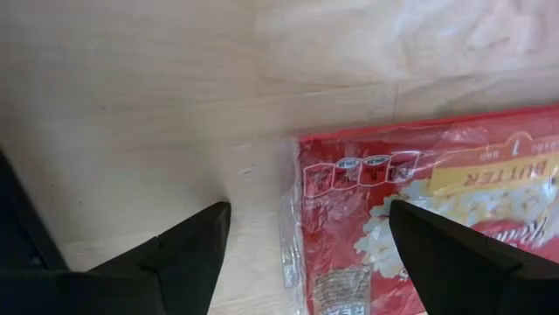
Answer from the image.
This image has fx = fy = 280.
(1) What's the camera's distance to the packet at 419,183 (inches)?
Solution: 4.2 in
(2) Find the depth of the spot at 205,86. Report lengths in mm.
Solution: 85 mm
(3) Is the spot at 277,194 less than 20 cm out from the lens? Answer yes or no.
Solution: Yes
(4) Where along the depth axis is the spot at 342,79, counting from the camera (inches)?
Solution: 3.6 in
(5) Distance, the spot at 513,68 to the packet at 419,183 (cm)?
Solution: 5.2 cm
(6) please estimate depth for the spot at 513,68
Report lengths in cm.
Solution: 10.0 cm
